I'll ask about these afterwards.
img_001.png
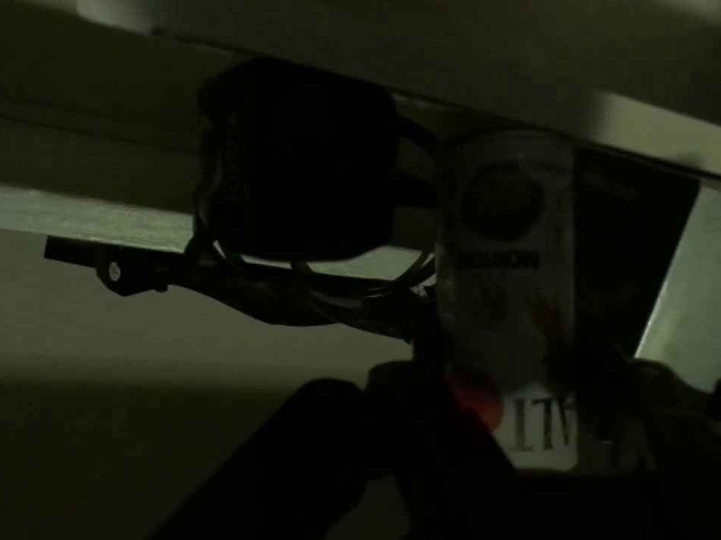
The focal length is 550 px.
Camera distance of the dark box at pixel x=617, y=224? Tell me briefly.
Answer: About 22.1 cm.
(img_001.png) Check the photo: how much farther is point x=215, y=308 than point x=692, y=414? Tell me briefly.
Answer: Roughly 47.1 cm.
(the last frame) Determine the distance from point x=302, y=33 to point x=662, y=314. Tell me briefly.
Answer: Estimated: 16.1 cm.
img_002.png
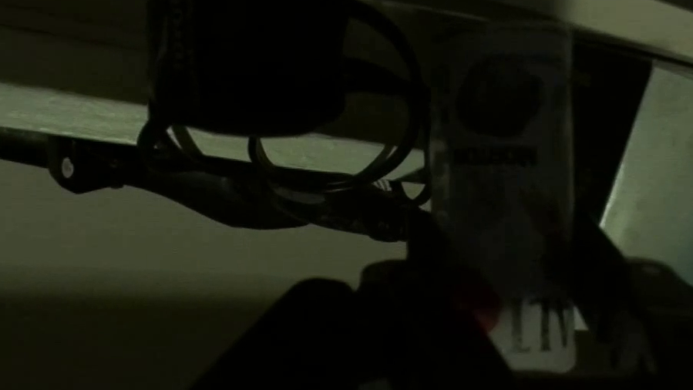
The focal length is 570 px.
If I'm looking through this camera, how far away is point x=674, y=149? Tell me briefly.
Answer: Depth: 19.8 cm.
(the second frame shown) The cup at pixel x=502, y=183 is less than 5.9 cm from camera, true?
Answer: No.
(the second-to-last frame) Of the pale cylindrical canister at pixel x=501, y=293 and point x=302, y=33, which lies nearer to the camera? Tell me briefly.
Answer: I'd say point x=302, y=33.
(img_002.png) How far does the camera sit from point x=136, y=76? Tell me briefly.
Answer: Maybe 32.7 cm.
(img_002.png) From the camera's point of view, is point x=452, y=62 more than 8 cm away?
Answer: Yes.
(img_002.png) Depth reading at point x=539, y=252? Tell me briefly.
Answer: Its depth is about 14.2 cm.
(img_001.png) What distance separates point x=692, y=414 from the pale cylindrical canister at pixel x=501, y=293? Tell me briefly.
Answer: That's roughly 5.6 cm.
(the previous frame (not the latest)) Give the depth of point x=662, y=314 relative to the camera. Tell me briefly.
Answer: It's about 19.6 cm away.
